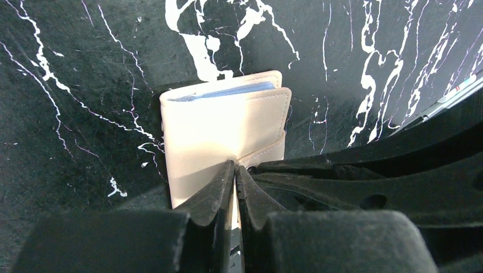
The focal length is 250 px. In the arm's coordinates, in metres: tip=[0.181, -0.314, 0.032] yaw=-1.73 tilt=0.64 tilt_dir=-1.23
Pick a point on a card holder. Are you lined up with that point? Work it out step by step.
Card holder: at (224, 115)
Spot straight below the gripper: (219, 153)
Offset right in the image ≈ -0.004 m
Offset up in the image ≈ 0.035 m
Image right, in the arm's axes = (cos(yaw), sin(yaw)) = (cos(-1.73), sin(-1.73)) = (-0.159, -0.987)
Image up, in the arm's axes = (-sin(yaw), cos(yaw)) = (0.987, -0.159)
Move = offset right · image right + offset up · image up = -0.004 · (-0.159, -0.987) + 0.035 · (0.987, -0.159) = (0.035, -0.002) m
New position = tip + move = (0.181, -0.314) + (0.035, -0.002) = (0.216, -0.316) m
Length of the move = √(0.035² + (-0.002)²) = 0.035 m
Lined up (within 0.02 m)? 0.035 ≥ 0.02, so no
